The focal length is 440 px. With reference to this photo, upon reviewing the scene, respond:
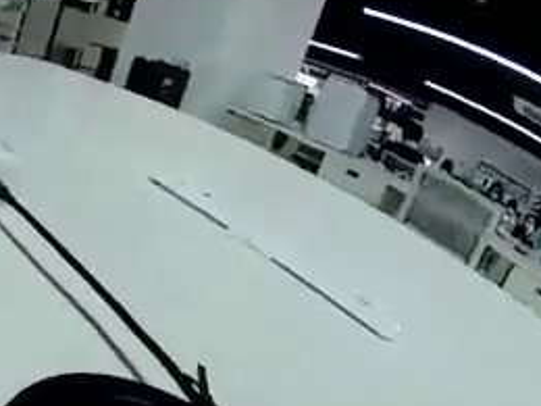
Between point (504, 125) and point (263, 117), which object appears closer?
point (263, 117)

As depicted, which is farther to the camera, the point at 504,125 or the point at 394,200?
the point at 504,125

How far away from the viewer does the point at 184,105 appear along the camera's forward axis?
3.03 metres

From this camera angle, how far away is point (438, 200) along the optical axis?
6.422 ft

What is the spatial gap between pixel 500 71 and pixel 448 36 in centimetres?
99.7

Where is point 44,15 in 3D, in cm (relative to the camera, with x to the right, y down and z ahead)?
(-290.0, -275.6, 516.4)

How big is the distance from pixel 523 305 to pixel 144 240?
0.78 metres

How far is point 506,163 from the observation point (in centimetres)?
552.9

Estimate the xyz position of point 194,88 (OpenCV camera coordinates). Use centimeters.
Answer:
(-49.9, -81.4, 301.0)

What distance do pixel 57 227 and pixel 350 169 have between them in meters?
2.23

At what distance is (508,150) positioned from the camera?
18.172 feet

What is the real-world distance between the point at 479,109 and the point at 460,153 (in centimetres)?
69.6

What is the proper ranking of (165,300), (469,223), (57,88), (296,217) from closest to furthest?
(165,300) < (296,217) < (57,88) < (469,223)

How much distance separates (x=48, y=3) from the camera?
16.836ft

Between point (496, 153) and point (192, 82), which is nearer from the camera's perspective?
point (192, 82)

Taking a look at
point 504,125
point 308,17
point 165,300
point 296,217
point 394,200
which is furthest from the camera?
point 504,125

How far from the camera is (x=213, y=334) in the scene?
222mm

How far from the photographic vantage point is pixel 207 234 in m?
0.36

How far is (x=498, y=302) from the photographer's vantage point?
2.127ft

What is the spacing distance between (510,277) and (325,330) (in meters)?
2.05

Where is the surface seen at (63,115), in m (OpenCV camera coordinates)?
(-0.309, -0.145, 0.618)

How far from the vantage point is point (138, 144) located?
593mm

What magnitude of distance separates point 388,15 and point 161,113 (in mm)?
4585
